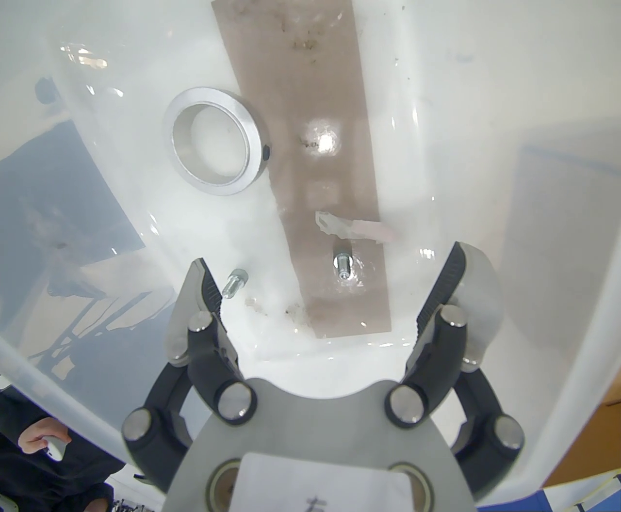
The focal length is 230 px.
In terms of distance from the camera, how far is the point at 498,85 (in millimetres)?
104

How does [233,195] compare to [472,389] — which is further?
[233,195]

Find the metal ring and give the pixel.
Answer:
(215, 140)

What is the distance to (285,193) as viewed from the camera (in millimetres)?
134

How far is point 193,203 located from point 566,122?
8.07 inches

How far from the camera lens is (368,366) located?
210 mm

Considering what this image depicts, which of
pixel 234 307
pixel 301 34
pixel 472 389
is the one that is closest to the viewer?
pixel 472 389

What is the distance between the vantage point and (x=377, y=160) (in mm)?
123

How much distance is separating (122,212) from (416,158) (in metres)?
0.178

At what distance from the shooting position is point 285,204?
137mm

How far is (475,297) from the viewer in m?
0.082

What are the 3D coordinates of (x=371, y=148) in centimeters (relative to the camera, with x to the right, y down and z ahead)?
(2.8, -5.1, 12.0)

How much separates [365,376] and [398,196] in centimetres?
17.6

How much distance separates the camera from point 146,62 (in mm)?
102

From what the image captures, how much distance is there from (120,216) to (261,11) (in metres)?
0.137

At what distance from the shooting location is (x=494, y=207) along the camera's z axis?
0.436 ft

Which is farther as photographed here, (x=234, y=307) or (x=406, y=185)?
(x=234, y=307)

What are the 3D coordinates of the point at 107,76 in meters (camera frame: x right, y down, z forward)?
(-0.106, -0.086, 0.104)
